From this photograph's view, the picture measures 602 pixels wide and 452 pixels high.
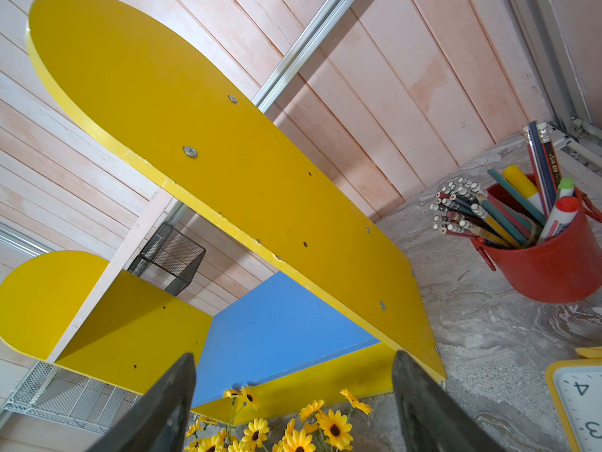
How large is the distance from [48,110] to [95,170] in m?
0.144

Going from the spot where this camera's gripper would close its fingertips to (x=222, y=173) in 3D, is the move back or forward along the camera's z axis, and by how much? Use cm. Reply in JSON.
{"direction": "forward", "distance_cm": 12.1}

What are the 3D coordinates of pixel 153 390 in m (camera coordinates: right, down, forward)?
(-0.042, 0.043, 0.071)

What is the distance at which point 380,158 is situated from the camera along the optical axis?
53.6 cm

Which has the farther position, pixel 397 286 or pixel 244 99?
pixel 397 286

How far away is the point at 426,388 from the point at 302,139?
505 mm

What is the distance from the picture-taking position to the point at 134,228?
0.207 metres

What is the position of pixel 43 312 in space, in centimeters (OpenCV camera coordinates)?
(-48.5, 15.1, 46.4)

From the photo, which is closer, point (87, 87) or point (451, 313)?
point (87, 87)

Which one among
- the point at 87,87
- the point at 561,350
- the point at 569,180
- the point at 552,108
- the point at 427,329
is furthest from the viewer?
the point at 552,108

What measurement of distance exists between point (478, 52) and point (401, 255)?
1.090 ft

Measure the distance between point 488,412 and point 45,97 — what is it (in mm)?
929

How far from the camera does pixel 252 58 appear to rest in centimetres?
45.1

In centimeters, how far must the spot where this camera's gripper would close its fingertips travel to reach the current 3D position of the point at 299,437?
25.6

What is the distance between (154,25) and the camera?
0.255m

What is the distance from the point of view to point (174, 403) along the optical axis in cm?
7.2

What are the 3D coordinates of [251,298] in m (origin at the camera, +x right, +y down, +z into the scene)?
(-0.116, 0.157, 0.587)

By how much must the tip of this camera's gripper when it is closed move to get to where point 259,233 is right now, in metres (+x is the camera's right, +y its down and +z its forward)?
(-0.034, -0.044, 0.119)

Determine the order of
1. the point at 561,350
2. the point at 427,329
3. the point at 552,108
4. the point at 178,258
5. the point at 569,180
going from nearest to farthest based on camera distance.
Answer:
the point at 569,180 < the point at 561,350 < the point at 427,329 < the point at 552,108 < the point at 178,258

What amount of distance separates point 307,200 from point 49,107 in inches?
25.66

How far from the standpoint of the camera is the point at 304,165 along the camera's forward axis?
349 mm

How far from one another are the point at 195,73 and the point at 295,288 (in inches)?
13.80

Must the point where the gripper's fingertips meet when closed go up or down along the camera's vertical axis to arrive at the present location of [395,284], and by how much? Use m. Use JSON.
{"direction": "down", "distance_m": 0.031}

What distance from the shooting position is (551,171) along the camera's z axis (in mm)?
259

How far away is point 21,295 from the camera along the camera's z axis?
0.454 m

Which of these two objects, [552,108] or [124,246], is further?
[552,108]

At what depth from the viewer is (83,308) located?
306mm
